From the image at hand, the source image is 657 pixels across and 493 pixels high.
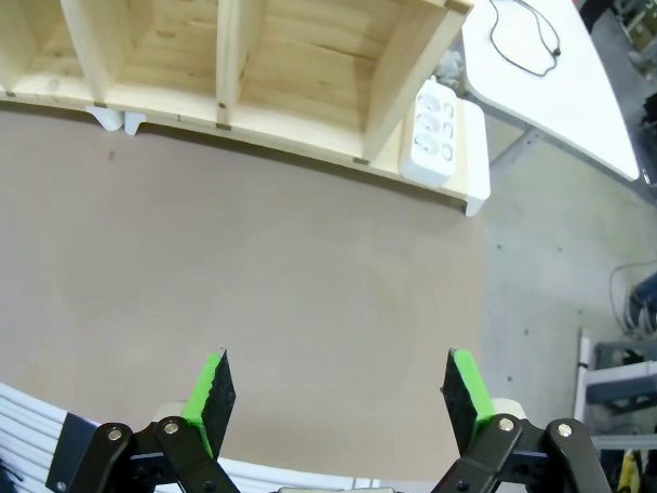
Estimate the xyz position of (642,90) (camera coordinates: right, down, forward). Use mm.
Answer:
(3531, -1780, 3110)

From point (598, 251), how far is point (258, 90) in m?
2.244

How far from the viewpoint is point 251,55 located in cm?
48.8

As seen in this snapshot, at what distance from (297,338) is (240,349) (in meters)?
0.074

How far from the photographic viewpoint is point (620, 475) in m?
1.212

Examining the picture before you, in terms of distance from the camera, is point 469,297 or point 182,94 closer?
point 182,94

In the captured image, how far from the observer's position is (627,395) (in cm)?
135.8

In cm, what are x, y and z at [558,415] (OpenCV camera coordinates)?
(110.3, 80.8, 152.5)

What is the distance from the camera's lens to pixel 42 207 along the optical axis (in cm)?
45.2

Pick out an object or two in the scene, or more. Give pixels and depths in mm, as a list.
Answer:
- power strip (432,136): 526 mm

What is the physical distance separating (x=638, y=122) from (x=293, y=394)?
3998 millimetres

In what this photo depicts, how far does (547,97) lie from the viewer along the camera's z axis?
0.824 metres

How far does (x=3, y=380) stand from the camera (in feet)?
1.197

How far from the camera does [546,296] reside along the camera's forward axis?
172.7 centimetres

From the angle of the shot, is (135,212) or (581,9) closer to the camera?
(135,212)

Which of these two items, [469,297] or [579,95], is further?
[579,95]

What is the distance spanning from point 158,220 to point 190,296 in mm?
115

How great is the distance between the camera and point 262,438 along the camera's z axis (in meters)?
0.431
